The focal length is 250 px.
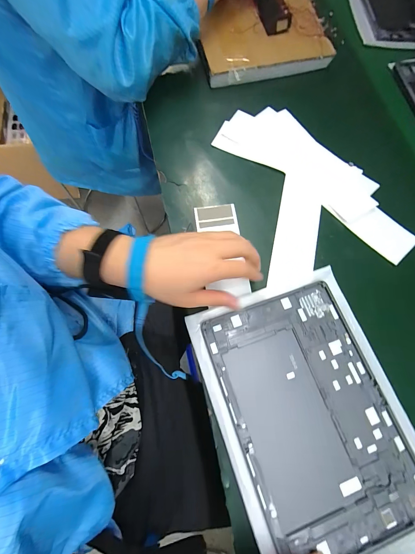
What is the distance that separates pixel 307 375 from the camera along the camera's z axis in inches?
11.46

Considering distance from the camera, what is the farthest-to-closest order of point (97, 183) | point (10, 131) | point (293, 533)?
point (10, 131)
point (97, 183)
point (293, 533)

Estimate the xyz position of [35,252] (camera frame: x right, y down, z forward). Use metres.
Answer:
(-0.177, -0.026, 0.263)

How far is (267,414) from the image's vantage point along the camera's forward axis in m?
0.280

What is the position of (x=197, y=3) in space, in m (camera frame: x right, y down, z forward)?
(-0.014, -0.410, 0.377)

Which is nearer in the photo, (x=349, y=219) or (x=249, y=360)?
(x=249, y=360)

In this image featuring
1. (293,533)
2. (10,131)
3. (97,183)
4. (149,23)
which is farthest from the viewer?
(10,131)

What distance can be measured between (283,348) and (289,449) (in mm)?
104

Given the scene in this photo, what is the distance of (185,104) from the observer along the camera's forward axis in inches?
16.98

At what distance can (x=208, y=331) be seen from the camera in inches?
11.87

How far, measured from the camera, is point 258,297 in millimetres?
317

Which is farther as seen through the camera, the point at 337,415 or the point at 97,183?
the point at 97,183

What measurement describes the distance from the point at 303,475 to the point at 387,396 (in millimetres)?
125

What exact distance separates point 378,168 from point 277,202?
21.1 centimetres

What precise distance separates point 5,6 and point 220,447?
25.36 inches

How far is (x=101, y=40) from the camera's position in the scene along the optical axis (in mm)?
312

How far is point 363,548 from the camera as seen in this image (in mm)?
242

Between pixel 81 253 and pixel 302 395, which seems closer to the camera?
pixel 81 253

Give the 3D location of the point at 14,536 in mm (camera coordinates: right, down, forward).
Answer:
(-117, 158, 156)

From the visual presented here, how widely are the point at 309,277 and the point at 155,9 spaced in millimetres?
413

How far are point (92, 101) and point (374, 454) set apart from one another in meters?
0.713

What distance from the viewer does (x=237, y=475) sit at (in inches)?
10.34

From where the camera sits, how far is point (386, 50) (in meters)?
0.459
